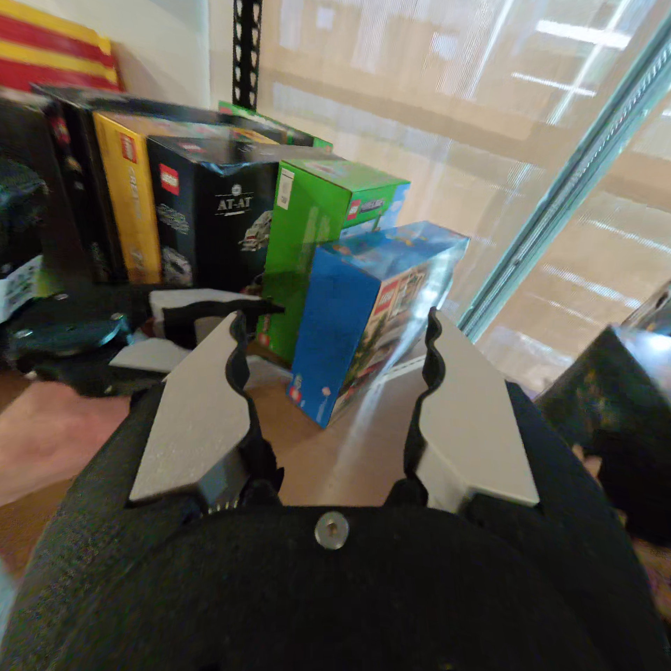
Q1. distance the green box at (x=308, y=217) and the wooden shelf at (x=308, y=457)
[millimeters]
A1. 278

Q2. Which one is farther, camera-wise: the wooden shelf at (x=308, y=457) or the blue toy-brick box at (x=337, y=326)?
A2. wooden shelf

Q3. The green box at (x=308, y=217) and the spot at (x=627, y=522): which of them is farther from the lens?
A3. green box at (x=308, y=217)

Q4. From where this photo was taken, how far away is the spot at (x=348, y=154) (millimeters)?
A4. 587

Q5. Please compute the straight-line distance between the spot at (x=556, y=405) and the blue toy-brick box at (x=337, y=326). [millimeters]
A5. 190

Q6. Not the pixel distance, the real one: how far is the spot at (x=627, y=522) from the spot at (x=670, y=266) (millimeters)?
A6. 517

Q7. depth from camera for the spot at (x=556, y=405)
[millimeters]
A7. 213

